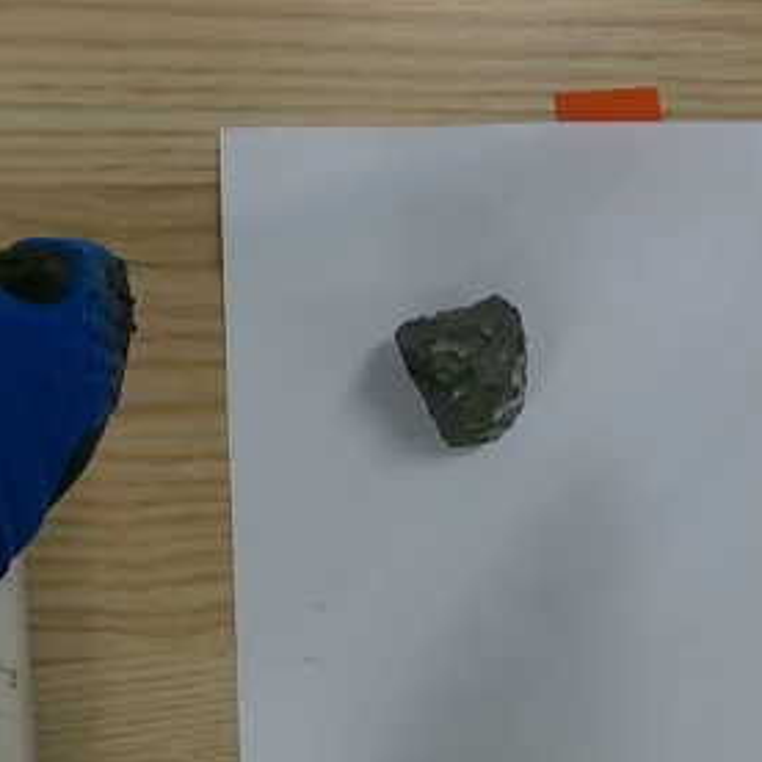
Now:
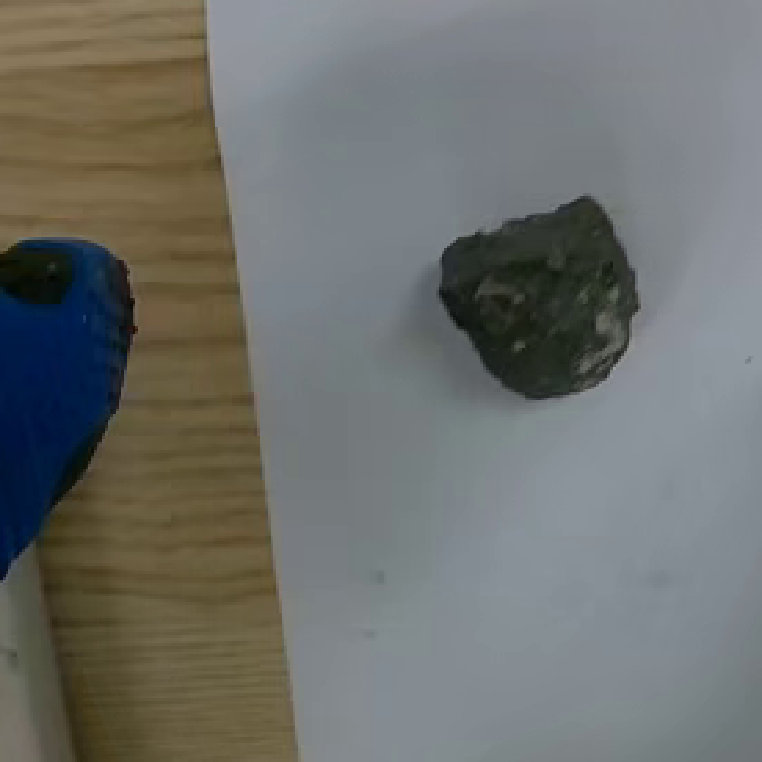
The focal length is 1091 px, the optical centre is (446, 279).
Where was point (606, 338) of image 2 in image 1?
[516, 391]
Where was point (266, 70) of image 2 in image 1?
[262, 196]
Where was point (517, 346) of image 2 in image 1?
[455, 394]
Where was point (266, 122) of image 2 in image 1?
[258, 234]
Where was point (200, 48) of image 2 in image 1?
[212, 177]
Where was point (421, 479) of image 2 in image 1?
[359, 520]
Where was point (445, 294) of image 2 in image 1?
[406, 352]
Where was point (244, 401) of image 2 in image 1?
[220, 457]
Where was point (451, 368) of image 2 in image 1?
[387, 429]
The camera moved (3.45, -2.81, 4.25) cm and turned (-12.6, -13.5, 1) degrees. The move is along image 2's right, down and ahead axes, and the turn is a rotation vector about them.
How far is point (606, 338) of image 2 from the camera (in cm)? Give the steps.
In image 1: (516, 391)
Lens distortion: small
With the camera's turn undone = (516, 391) rotated by (12.6, 13.5, -1) degrees = (784, 145)
Shift in y = 145 - 338 = -193 px
Pixels from centre = 145 - 279 = -134 px
Depth = (focal length * move down - pixels from centre * move ahead) / shift = (1091 * (-2.81) - (-134) * 4.25) / (-193) = (-3065.71 - (-569.5)) / (-193) = -2496.21 / (-193) = 12.9 cm
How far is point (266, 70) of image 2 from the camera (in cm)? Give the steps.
In image 1: (262, 196)
Lens distortion: small
With the camera's turn undone = (262, 196) rotated by (12.6, 13.5, -1) degrees = (516, -51)
Shift in x = 516 - 266 = 250 px
Pixels from centre = 516 - 446 = 70 px
Depth = (focal length * move right - pixels from centre * move ahead) / shift = (1091 * 3.45 - 70 * 4.25) / 250 = (3763.95 - 297.5) / 250 = 3466.45 / 250 = 13.9 cm
